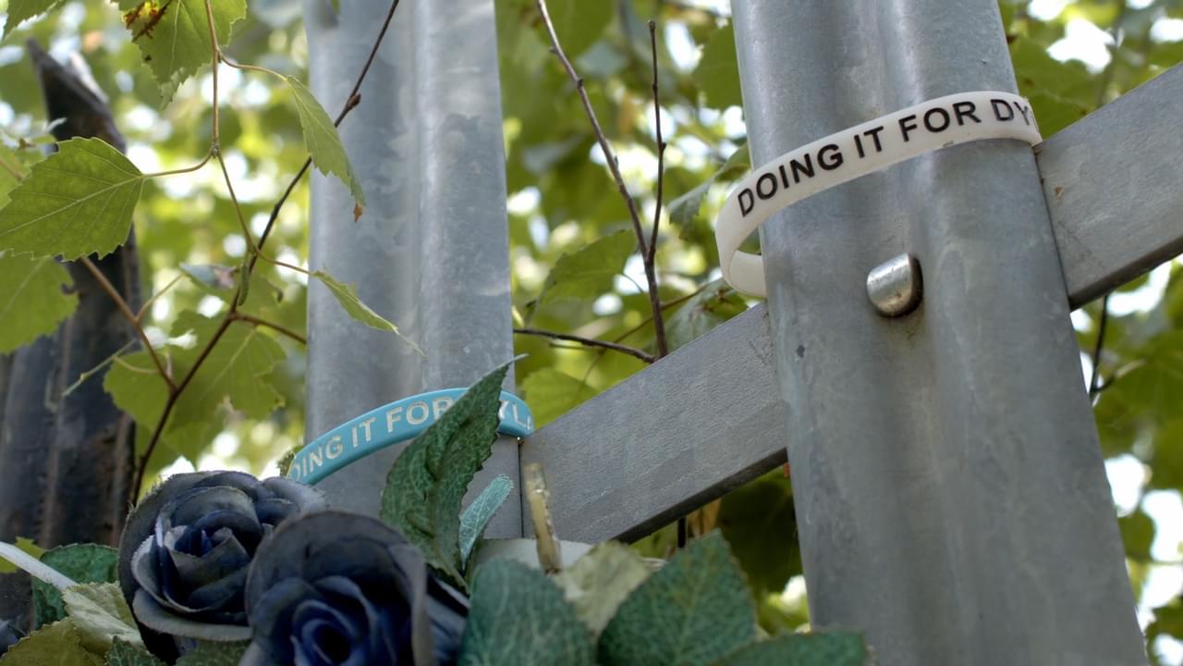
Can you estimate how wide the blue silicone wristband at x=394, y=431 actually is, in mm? 10 mm
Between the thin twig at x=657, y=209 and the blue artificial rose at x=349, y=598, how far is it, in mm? Roughly 307 mm in a straight line.
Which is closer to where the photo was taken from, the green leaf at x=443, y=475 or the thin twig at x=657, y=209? That's the green leaf.
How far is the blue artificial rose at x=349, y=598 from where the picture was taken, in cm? Its depth is about 46.7 cm.
